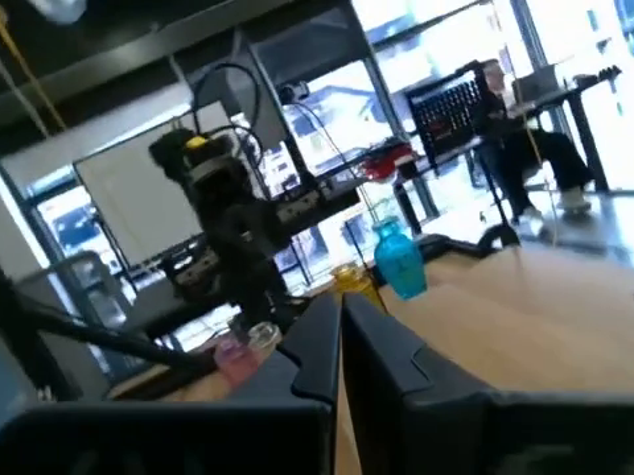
**Is point (435,94) farther from the camera than point (554,67), or is it the other way around?**
Point (554,67).

**Please identify which of point (522,95) and point (315,367) is nearest the camera.**
Point (315,367), I think.

**Point (36,281) and the seated person at (515,126): distance? A rough figure will do.**
Around 320 cm.

